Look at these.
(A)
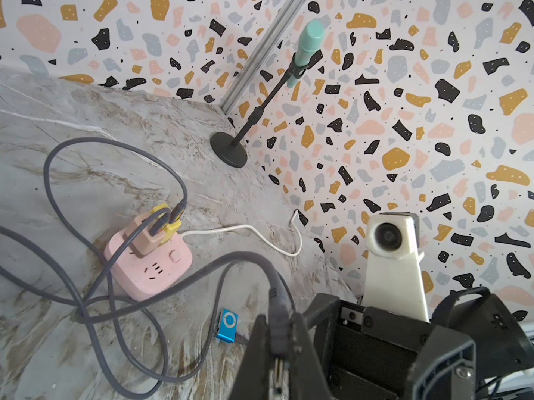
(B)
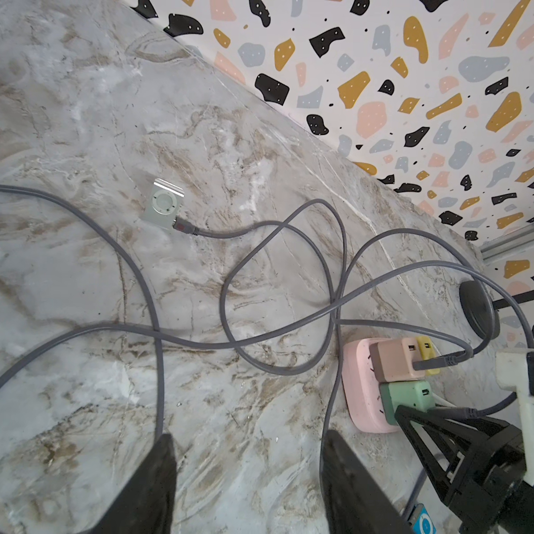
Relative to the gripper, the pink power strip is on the right.
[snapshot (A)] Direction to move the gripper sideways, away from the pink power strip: right.
